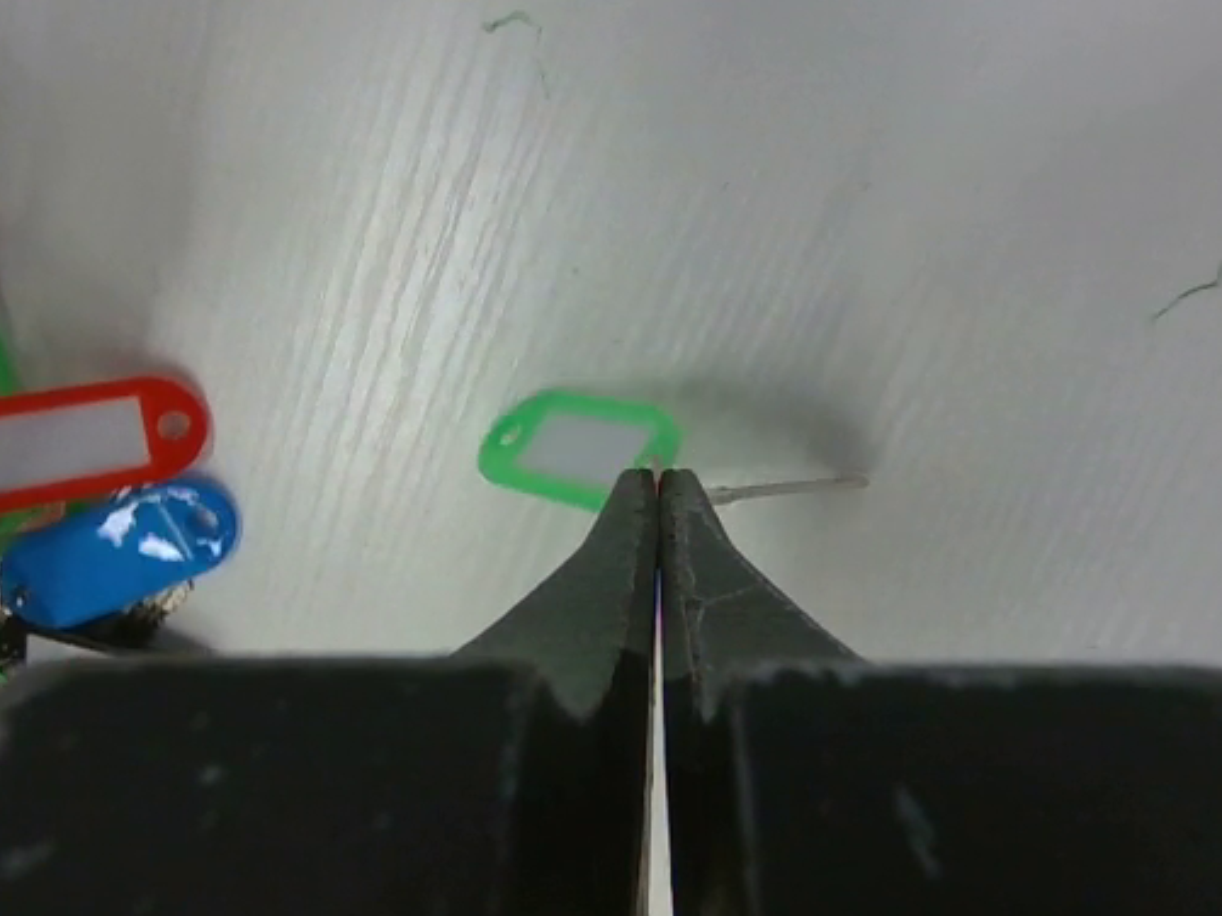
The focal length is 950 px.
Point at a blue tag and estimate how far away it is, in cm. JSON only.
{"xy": [71, 572], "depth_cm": 19.7}
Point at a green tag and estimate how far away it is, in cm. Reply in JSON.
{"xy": [562, 448], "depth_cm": 19.2}
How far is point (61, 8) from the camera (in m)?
0.184
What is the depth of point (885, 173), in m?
0.175
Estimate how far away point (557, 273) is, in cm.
18.5
